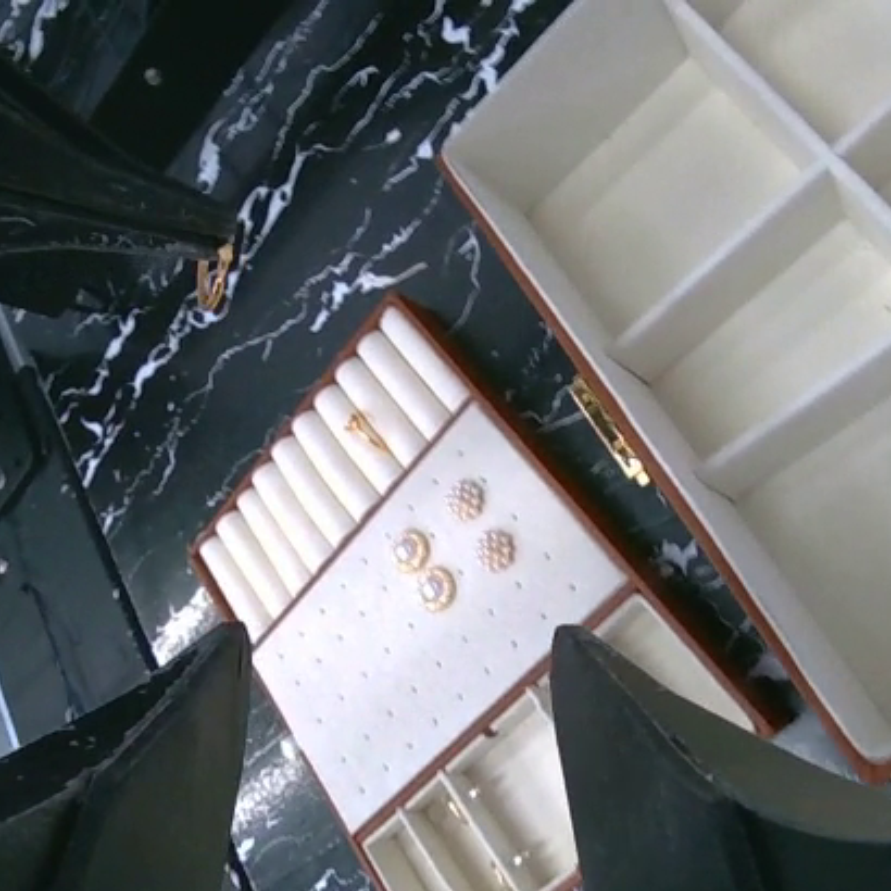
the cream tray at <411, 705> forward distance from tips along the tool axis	7.3 centimeters
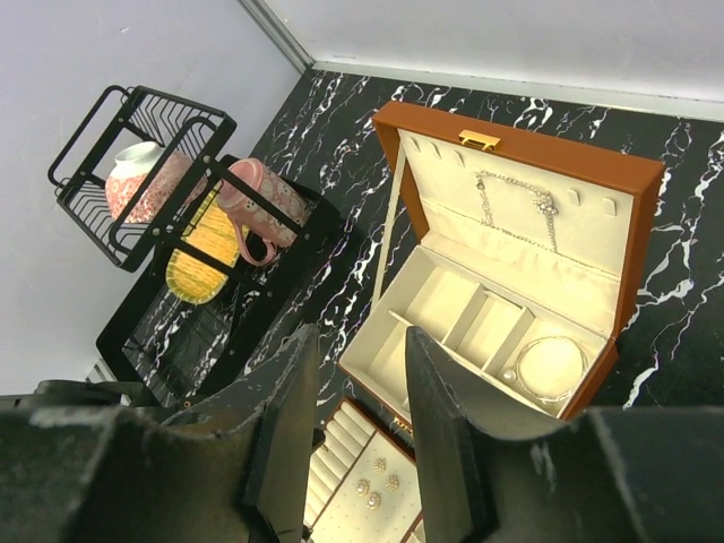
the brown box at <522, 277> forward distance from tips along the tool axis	19.8 centimeters
